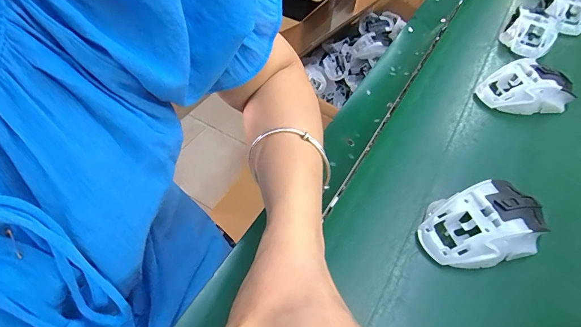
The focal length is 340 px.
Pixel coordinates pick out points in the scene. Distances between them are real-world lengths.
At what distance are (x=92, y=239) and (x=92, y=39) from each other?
111 millimetres

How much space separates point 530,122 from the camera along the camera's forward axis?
1.312 ft

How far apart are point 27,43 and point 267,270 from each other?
0.147m

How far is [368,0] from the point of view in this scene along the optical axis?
1.024 m

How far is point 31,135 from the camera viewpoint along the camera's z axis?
157 mm

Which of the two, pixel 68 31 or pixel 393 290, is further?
pixel 393 290

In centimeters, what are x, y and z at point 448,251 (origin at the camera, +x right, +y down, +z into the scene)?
(13.2, 7.4, 28.4)

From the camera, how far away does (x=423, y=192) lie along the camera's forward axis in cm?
34.0

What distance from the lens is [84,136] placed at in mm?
177

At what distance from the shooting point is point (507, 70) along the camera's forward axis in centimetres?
41.0

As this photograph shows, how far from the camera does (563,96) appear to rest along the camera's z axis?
0.393 meters

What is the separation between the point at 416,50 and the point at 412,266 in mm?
312

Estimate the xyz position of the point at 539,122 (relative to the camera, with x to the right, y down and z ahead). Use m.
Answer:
(0.294, -0.049, 0.400)

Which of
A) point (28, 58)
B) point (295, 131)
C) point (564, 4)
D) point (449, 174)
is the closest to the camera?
point (28, 58)

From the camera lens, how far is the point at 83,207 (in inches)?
7.34

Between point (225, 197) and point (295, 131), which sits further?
point (225, 197)

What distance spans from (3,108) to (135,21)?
0.240ft

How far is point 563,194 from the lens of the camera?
40.0cm

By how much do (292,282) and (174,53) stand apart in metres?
0.142

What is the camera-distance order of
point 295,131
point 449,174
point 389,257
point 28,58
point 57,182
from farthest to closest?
point 449,174 → point 389,257 → point 295,131 → point 57,182 → point 28,58

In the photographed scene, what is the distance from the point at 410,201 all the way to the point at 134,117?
25.7 centimetres

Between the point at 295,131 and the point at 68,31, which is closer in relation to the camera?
the point at 68,31

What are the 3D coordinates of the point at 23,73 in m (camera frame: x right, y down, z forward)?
(-0.116, -0.039, 0.149)
